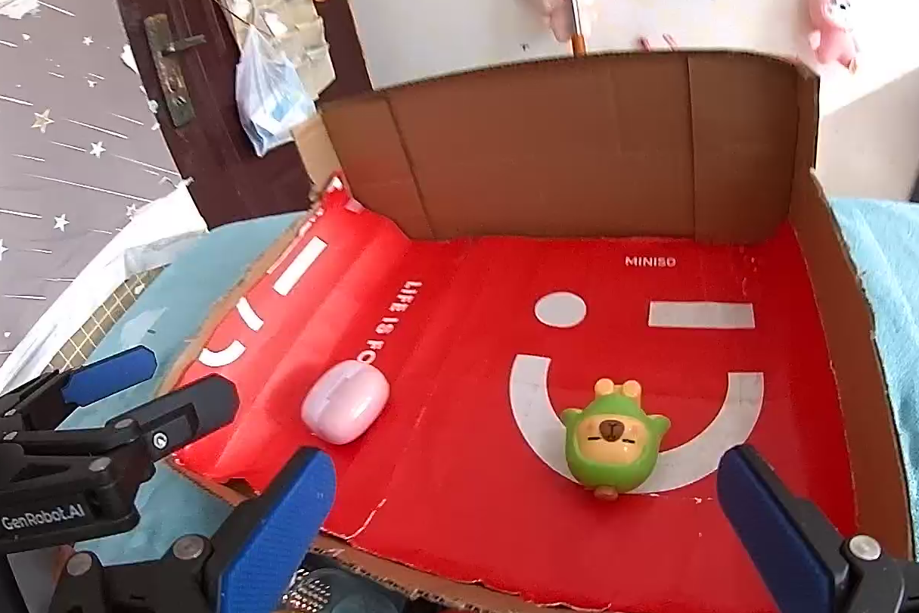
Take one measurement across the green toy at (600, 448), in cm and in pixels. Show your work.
True size ~ 3.9 cm
Edge pixels: (572, 473), (643, 412)
Size in the image = sqrt((643 - 572)**2 + (473 - 412)**2) = 94 px
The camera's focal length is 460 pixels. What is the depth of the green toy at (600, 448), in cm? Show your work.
Distance from the camera = focal length * true size / size in the image = 460 * 3.9 / 94 = 19.1 cm
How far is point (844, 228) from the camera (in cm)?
31.0
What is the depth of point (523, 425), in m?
0.231
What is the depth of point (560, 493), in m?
0.201
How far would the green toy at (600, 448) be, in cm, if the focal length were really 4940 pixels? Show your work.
Distance from the camera = focal length * true size / size in the image = 4940 * 3.9 / 94 = 205.0 cm
